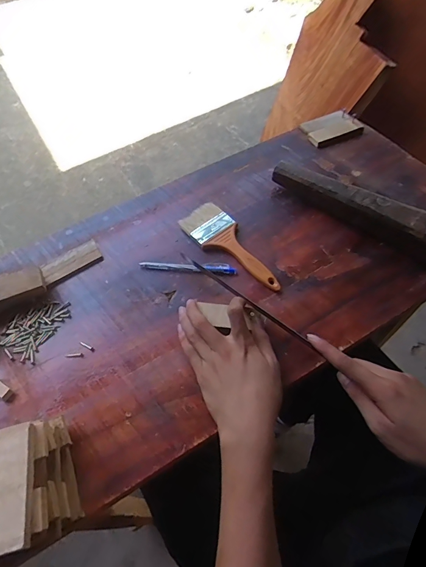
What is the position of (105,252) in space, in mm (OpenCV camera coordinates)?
(-163, -48, 543)

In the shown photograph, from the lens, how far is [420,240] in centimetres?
49.7

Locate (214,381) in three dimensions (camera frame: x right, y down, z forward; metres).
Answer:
(0.002, 0.110, 0.402)

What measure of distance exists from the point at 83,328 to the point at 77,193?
5.925ft

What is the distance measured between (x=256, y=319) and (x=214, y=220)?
184mm

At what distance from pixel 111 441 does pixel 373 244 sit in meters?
0.447

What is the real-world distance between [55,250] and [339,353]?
1.433 feet

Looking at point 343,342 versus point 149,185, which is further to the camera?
point 149,185

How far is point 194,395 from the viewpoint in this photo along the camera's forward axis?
0.421 metres

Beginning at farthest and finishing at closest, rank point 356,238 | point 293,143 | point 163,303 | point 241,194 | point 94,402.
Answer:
1. point 293,143
2. point 241,194
3. point 356,238
4. point 163,303
5. point 94,402

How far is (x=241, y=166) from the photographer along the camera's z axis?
0.643 metres

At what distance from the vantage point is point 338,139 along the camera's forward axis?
2.245 ft

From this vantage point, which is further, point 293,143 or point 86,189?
point 86,189

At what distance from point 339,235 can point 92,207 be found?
1.677 metres

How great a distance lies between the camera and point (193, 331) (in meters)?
0.439

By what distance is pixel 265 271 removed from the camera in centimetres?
50.0

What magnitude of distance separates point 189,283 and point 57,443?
9.89 inches

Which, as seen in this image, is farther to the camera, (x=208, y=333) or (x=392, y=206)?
(x=392, y=206)

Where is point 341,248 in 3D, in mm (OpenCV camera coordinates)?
(194, -53, 537)

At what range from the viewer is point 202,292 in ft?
1.649

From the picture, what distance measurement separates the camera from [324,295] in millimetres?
495

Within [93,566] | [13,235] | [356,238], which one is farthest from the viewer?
[13,235]

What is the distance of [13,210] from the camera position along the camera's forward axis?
200.3 cm
